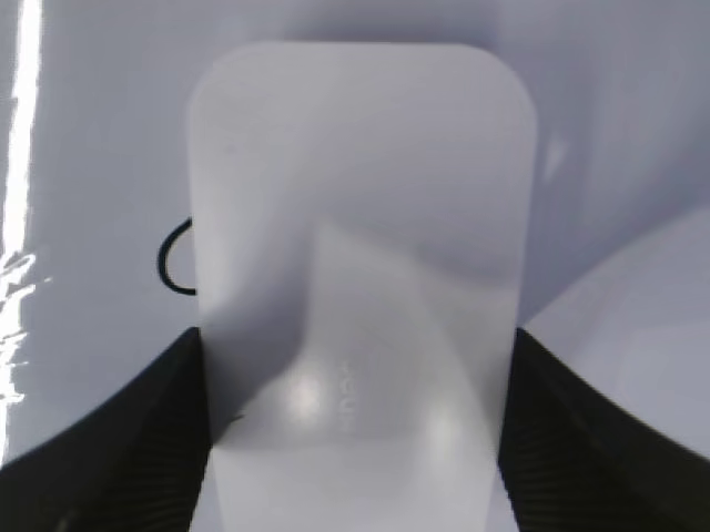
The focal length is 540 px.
Measured from the camera, the eraser near (355, 278) is 9.9 cm away.
Between the spot at (50, 177) and the spot at (492, 308), the one closer to the camera is the spot at (492, 308).
Relative to the camera, the spot at (233, 64) sits at a depth of 9.0 cm.
Of the spot at (89, 365) and the spot at (536, 44), the more distant from the viewpoint is the spot at (89, 365).
